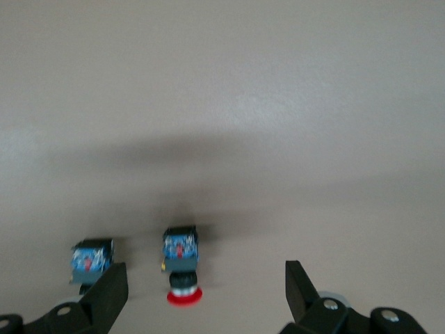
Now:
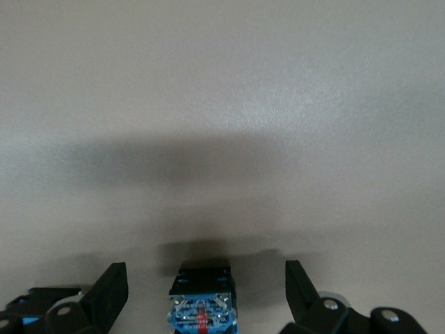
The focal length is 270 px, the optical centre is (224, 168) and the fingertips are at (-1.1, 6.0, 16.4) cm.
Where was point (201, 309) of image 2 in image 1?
[178, 244]
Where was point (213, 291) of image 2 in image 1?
[184, 234]
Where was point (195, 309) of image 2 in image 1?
[177, 244]
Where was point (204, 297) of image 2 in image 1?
[180, 237]
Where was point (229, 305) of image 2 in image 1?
[195, 242]
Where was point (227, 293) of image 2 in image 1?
[191, 235]
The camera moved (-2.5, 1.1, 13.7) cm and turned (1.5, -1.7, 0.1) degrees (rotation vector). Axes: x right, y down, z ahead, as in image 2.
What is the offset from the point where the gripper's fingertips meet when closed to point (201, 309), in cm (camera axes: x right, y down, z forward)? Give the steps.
Same point in image 1: (178, 244)
Lens distortion: small
Corrected for the turn = (178, 244) rotated by (-1.5, 1.7, -0.1) degrees = (186, 251)
Shift in y = 251 - 309 = -58 px
Pixels from centre = 251 - 168 = 83 px
Depth = (focal length × move down - pixels from centre × move ahead) / shift = (270 × 1.1 - 83 × 13.7) / (-58) = (297 - 1137.1) / (-58) = -840.1 / (-58) = 14.5 cm
Right of the camera = (x - centre x) × depth / focal length = (201 - 224) × 14.5 / 270 = -1.2 cm
Down from the camera = (y - centre y) × depth / focal length = (309 - 168) × 14.5 / 270 = 7.6 cm
Offset = (right, down, depth) - fingertips = (-1.2, 7.6, 14.5) - (-1.1, 6.0, 16.4) = (-0.1, 1.6, -1.9) cm
Would the fingertips close on that exact spot? maybe
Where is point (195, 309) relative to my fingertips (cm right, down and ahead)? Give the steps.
Same point in image 1: (177, 244)
Lens distortion: small
Corrected for the turn = (177, 244) rotated by (-1.5, 1.7, -0.1) degrees = (185, 251)
Shift in y = 251 - 309 = -58 px
Pixels from centre = 251 - 168 = 83 px
Depth = (focal length × move down - pixels from centre × move ahead) / shift = (270 × 1.1 - 83 × 13.7) / (-58) = (297 - 1137.1) / (-58) = -840.1 / (-58) = 14.5 cm
Right of the camera = (x - centre x) × depth / focal length = (195 - 224) × 14.5 / 270 = -1.6 cm
Down from the camera = (y - centre y) × depth / focal length = (309 - 168) × 14.5 / 270 = 7.6 cm
Offset = (right, down, depth) - fingertips = (-1.6, 7.6, 14.5) - (-1.1, 6.0, 16.4) = (-0.5, 1.6, -1.9) cm
Would the fingertips close on that exact spot? maybe
